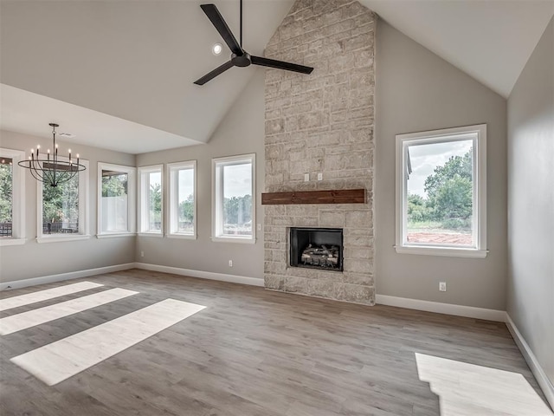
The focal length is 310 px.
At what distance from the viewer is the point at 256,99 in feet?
17.9

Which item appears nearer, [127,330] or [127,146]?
[127,330]

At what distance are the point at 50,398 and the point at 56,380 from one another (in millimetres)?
254

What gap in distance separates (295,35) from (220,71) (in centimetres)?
184

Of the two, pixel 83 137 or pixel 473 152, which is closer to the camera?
pixel 473 152

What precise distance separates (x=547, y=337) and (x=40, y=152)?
290 inches

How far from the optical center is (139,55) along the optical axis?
13.0ft

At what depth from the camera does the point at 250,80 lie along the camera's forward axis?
18.0ft

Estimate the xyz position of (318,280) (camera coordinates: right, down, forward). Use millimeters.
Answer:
(636, 1118, 4730)

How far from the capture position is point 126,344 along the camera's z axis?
3070 millimetres

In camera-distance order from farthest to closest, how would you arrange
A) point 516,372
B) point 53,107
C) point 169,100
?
point 169,100, point 53,107, point 516,372

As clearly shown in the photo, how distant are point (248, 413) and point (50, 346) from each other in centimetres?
227

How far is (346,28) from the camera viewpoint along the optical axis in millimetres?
4469

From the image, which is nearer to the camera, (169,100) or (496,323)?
(496,323)

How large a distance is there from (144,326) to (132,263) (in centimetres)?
408

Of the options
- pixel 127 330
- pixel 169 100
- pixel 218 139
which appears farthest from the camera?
pixel 218 139

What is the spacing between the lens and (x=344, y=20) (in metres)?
4.48

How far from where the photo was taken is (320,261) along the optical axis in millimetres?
4867

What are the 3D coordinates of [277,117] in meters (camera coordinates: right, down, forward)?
(0.01, -1.51, 5.12)

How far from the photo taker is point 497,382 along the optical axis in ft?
7.83

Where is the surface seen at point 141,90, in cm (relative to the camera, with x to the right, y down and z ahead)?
(-194, -168, 438)

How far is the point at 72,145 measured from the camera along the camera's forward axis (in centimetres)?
604

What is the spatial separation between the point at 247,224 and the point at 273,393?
11.9ft
